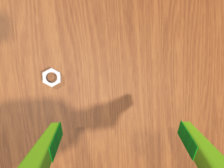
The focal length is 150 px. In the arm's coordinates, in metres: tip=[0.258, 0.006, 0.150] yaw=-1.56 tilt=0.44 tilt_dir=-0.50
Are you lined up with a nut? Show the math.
Nut: at (46, 79)
Going straight down, the gripper lands at: (106, 110)
Offset right in the image ≈ -0.061 m
Offset up in the image ≈ 0.037 m
Image right, in the arm's axes = (cos(yaw), sin(yaw)) = (cos(-1.56), sin(-1.56)) = (0.011, -1.000)
Image up, in the arm's axes = (-sin(yaw), cos(yaw)) = (1.000, 0.011)
Move = offset right × image right + offset up × image up = -0.061 × (0.011, -1.000) + 0.037 × (1.000, 0.011) = (0.036, 0.061) m
New position = tip + move = (0.258, 0.006) + (0.036, 0.061) = (0.294, 0.067) m
Distance to move = √(0.036² + 0.061²) = 0.071 m
Lined up (within 0.02 m)? 0.071 ≥ 0.02, so no
